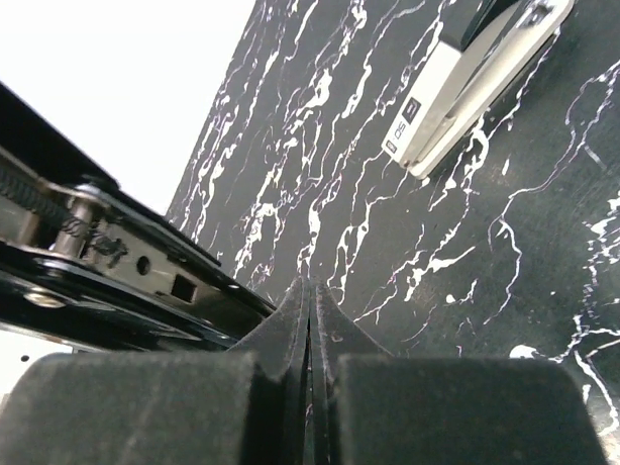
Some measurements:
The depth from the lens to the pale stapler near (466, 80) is 25.8 cm.
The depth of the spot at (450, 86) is 25.7 cm.
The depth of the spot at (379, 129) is 34.7 cm.
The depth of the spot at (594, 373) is 20.4 cm.
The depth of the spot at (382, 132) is 34.5 cm.
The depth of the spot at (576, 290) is 21.7 cm.
